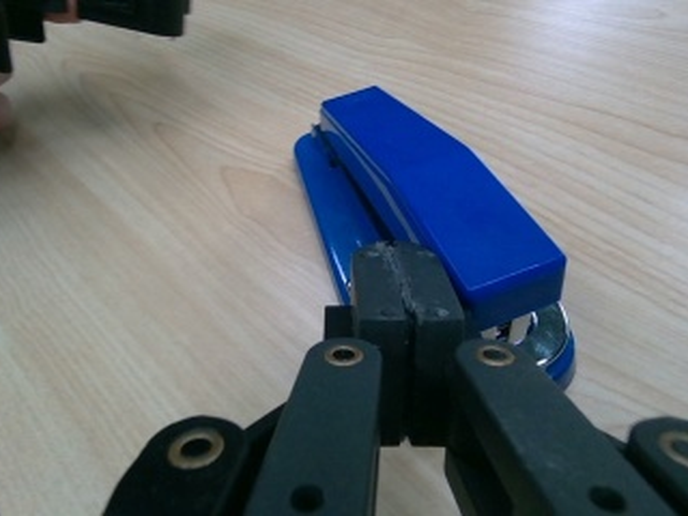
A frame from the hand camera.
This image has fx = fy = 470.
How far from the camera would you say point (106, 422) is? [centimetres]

14 cm.

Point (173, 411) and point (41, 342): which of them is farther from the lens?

Point (41, 342).

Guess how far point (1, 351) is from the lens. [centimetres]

16 cm.

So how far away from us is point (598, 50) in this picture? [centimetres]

23 cm.

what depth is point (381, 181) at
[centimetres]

13 cm.

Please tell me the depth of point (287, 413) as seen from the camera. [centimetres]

6 cm.

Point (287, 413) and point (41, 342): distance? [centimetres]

14 cm.

